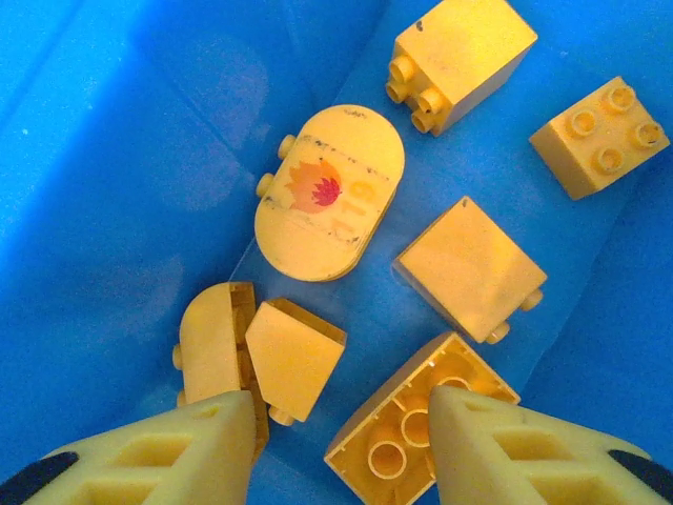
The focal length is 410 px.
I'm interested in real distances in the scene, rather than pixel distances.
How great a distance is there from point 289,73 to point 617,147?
118 millimetres

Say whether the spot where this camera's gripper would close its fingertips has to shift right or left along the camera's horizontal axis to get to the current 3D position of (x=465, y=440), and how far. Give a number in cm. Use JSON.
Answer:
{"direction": "right", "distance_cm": 2.0}

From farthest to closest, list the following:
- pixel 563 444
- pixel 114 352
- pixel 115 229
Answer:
pixel 114 352 → pixel 115 229 → pixel 563 444

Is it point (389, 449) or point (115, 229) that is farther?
point (389, 449)

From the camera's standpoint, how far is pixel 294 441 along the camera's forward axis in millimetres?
166

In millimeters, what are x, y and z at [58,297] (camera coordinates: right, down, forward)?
(-57, 9, 83)

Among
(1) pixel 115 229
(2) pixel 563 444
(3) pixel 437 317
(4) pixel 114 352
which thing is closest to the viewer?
(2) pixel 563 444

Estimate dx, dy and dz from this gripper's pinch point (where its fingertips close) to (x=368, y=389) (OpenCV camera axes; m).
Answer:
(0.011, 0.020, 0.072)

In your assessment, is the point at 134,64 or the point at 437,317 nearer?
the point at 134,64

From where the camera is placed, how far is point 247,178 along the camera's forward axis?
136 mm

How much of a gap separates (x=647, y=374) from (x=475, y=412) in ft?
0.23

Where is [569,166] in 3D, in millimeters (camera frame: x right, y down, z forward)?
(88, -33, 155)

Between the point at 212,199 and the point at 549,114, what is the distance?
139 mm

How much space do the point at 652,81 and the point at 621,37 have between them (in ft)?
0.07

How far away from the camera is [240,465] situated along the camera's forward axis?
0.08 metres

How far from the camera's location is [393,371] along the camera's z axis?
165 millimetres

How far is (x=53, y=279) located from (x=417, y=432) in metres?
0.12

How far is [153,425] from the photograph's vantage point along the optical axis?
0.241 ft

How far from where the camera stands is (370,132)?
0.14 m

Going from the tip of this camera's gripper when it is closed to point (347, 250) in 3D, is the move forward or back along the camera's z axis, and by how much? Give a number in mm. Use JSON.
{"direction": "forward", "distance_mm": 44}

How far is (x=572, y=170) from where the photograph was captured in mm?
155

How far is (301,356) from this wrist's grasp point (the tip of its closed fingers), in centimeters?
4.5

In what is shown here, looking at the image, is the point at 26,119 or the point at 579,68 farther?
the point at 579,68

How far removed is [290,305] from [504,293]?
0.07 metres

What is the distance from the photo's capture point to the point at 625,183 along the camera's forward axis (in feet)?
0.54

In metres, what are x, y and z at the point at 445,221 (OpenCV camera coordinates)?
(0.036, -0.011, 0.137)

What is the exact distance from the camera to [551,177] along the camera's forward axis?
6.58 inches
